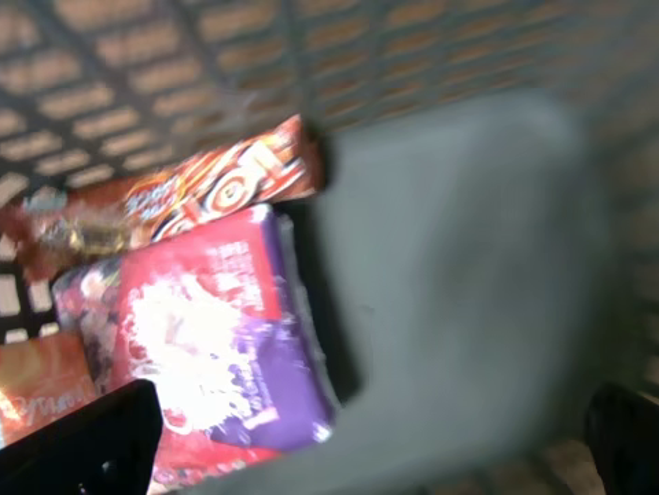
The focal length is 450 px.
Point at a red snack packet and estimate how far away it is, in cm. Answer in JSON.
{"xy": [81, 226], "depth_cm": 24.4}
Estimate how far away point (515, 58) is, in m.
0.254
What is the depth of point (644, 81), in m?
0.242
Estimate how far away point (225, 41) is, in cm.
17.3
